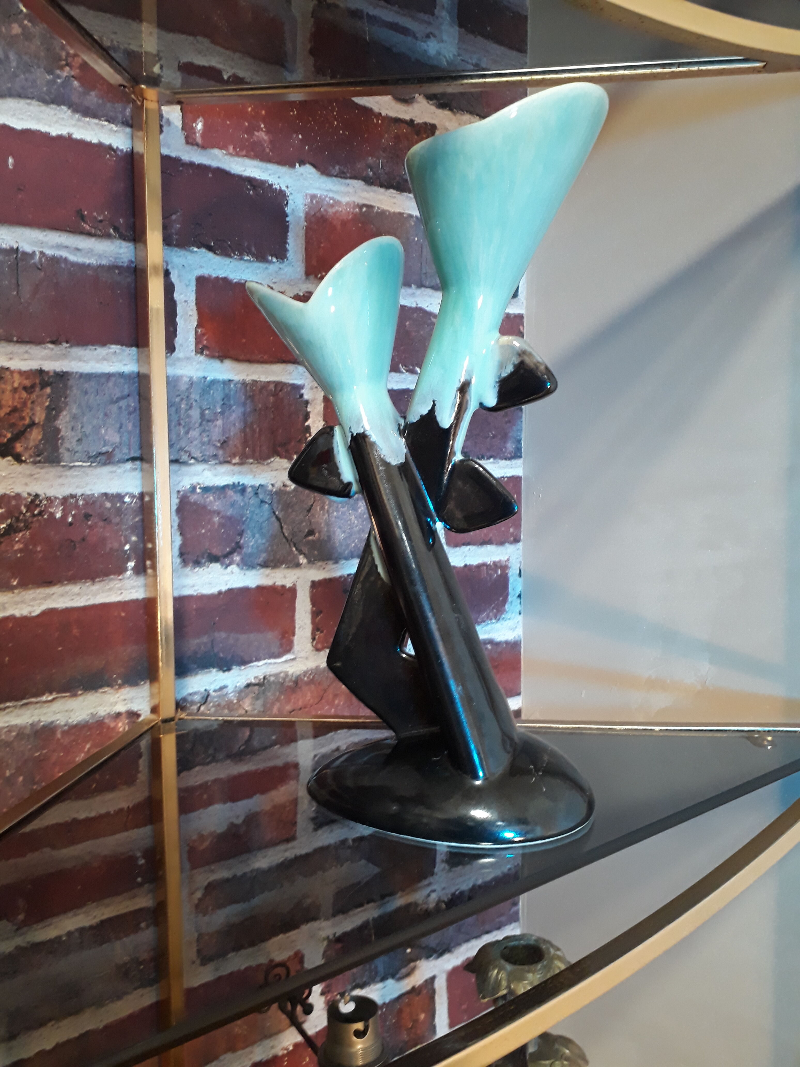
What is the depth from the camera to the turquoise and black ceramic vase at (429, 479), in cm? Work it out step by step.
Edge pixels: (433, 136), (419, 840)
True size across the line of sight ≈ 33.8 cm
Size in the image = √((433 − 419)² + (840 − 136)²) = 704 px
Focal length ≈ 830 px
Depth = focal length × true size / size in the image = 830 × 33.8 / 704 = 39.8 cm
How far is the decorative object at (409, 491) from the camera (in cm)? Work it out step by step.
Edge pixels: (474, 123), (459, 850)
True size across the line of sight ≈ 37.4 cm
Size in the image = √((474 − 459)² + (850 − 123)²) = 727 px
Depth = focal length × true size / size in the image = 830 × 37.4 / 727 = 42.7 cm
